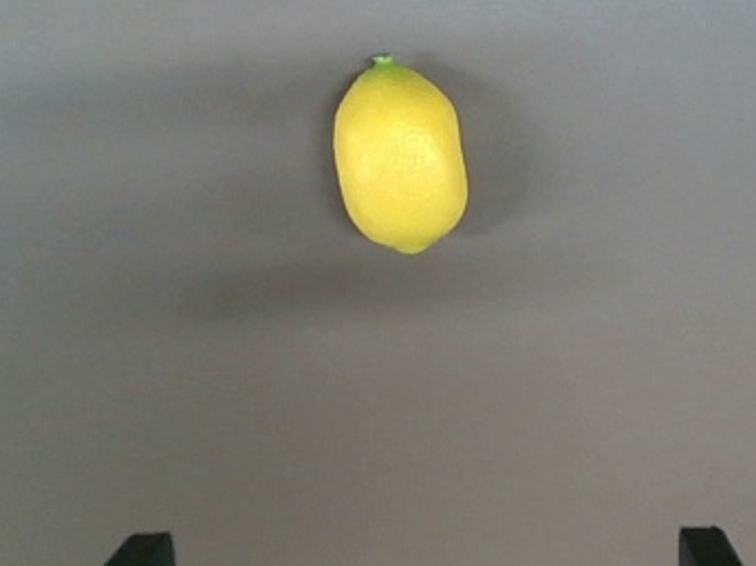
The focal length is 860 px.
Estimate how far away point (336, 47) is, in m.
0.42
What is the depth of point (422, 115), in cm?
38.2
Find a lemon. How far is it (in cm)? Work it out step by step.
Location: (400, 159)
Endpoints: (384, 55), (413, 251)
Apparent size = √((413 - 384)² + (251 - 55)²) = 198 px
True size ≈ 9.4 cm
Distance from the camera = focal length · true size / apparent size = 860 · 9.4 / 198 = 40.8 cm
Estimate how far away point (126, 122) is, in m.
0.43
